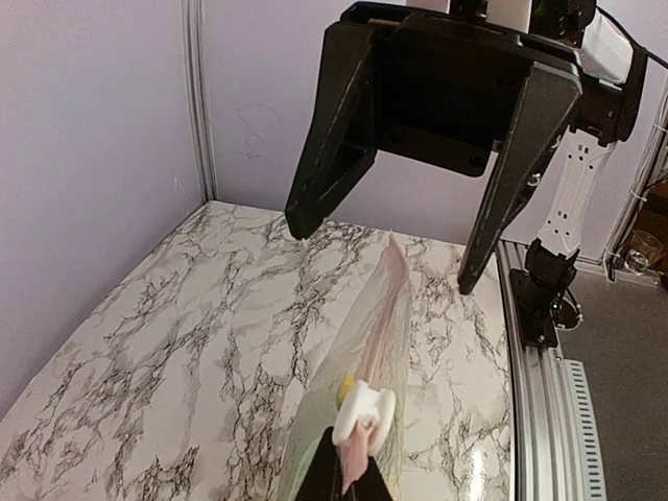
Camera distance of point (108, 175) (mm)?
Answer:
Along the camera's viewing axis, point (108, 175) is 538 mm out.
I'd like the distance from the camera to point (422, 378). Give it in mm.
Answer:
Point (422, 378) has a depth from the camera of 467 mm.
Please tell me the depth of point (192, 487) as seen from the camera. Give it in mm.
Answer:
Point (192, 487) is at a depth of 322 mm.
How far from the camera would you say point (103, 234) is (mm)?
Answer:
The camera is separated from point (103, 234) by 556 mm.
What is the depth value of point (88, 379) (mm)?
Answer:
From the viewpoint of this photo, point (88, 379) is 417 mm away.
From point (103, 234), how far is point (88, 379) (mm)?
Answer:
The distance separating point (103, 234) and point (88, 379) is roughly 274 mm.
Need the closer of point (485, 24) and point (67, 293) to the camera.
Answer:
Out of point (485, 24) and point (67, 293), closest to the camera is point (485, 24).
